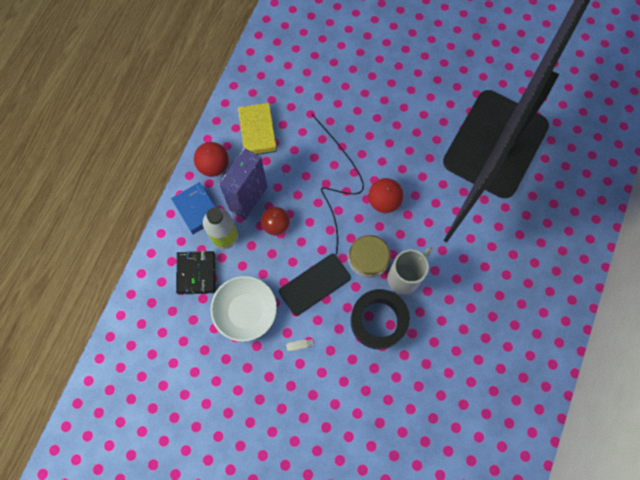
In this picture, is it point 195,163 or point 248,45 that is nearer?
point 195,163

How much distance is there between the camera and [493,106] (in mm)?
1433

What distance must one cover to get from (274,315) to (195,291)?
6.65 inches

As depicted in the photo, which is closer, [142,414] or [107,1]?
[142,414]

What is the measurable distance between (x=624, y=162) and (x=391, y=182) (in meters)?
0.527

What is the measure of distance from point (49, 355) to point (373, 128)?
123.4cm

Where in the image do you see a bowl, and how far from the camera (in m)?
[243, 308], 1.312 m

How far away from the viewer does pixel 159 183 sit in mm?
2113

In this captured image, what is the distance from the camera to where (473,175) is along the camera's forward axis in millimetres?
1388

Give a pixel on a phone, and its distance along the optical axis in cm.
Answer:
[314,284], 132.2 cm

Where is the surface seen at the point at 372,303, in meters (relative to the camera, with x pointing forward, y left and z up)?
(1.317, -0.107, -0.130)

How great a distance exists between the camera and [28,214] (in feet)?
6.829

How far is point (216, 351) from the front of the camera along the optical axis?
1292mm

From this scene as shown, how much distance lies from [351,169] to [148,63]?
1159 mm

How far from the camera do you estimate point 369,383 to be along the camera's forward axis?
1.276 m

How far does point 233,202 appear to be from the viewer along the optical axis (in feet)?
4.215

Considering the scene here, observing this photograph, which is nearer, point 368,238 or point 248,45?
point 368,238

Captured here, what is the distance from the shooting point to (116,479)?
122.5 cm

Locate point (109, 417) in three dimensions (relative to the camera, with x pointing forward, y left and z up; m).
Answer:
(1.256, 0.410, -0.346)
